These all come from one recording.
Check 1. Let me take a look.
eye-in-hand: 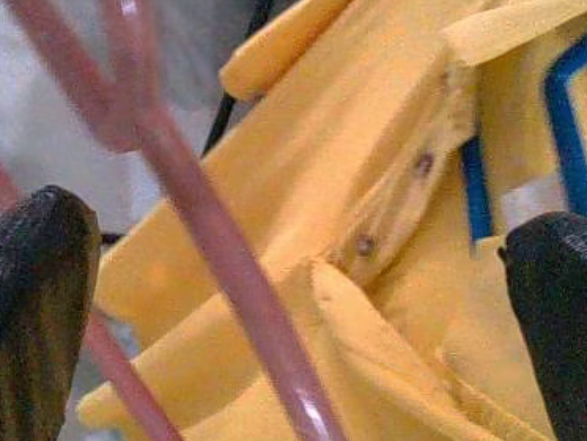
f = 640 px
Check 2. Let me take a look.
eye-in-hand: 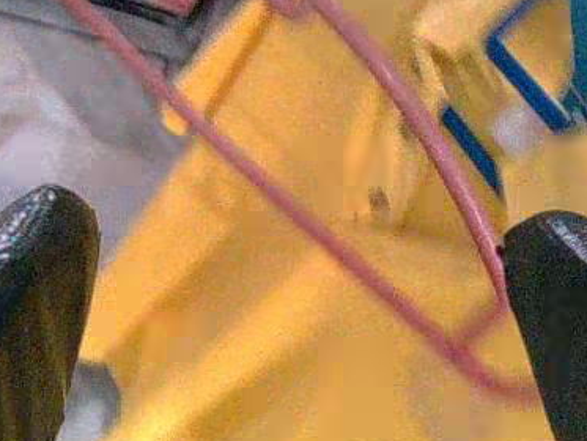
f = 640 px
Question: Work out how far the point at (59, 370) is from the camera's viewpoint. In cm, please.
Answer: approx. 8.1 centimetres

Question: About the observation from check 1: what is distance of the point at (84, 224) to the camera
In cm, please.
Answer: approx. 9.3 centimetres

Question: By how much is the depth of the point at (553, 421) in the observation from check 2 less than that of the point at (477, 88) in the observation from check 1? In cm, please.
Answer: 18.9 centimetres

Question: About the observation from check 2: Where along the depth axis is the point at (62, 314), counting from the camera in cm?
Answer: approx. 8.1 centimetres

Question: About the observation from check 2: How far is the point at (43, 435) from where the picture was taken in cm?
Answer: approx. 7.9 centimetres

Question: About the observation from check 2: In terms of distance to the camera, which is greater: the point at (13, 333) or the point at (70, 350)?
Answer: the point at (70, 350)

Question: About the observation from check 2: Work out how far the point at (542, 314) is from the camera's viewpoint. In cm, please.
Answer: approx. 9.4 centimetres

